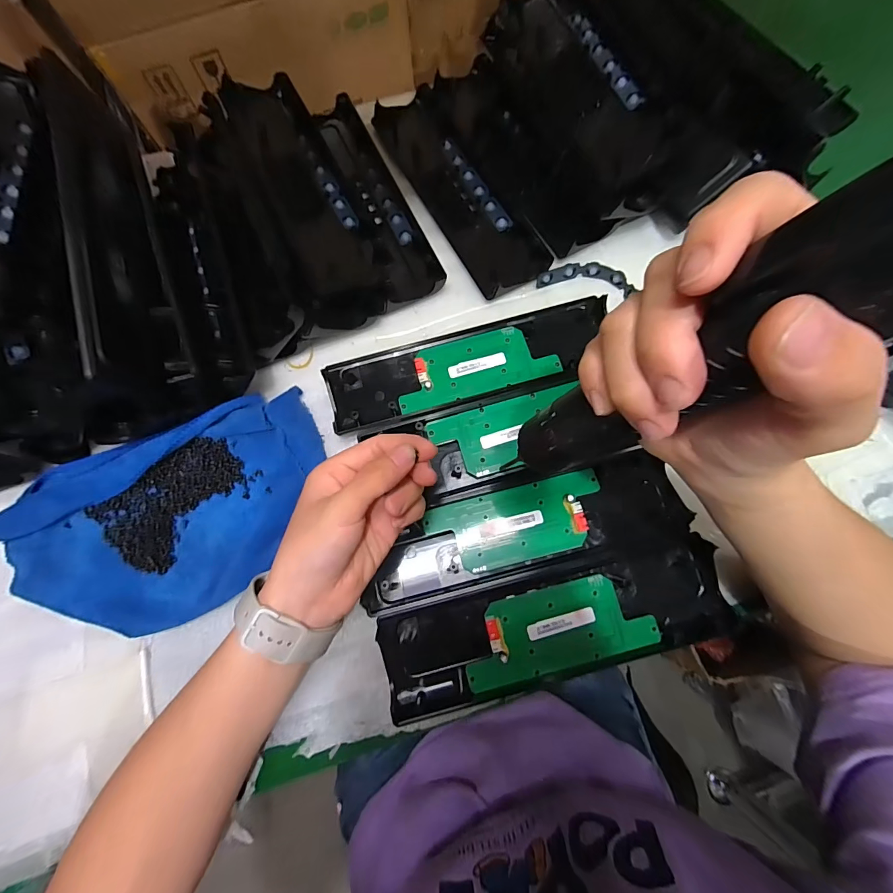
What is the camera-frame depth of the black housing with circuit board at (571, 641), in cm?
28.4
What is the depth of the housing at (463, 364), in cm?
33.8
